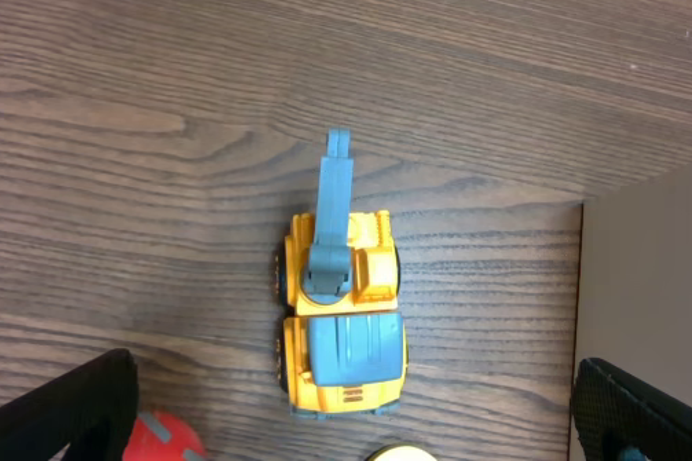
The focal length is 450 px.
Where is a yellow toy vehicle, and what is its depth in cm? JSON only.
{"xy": [343, 348], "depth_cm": 18.3}
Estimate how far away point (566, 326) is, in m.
0.276
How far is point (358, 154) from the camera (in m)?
0.277
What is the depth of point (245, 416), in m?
0.232
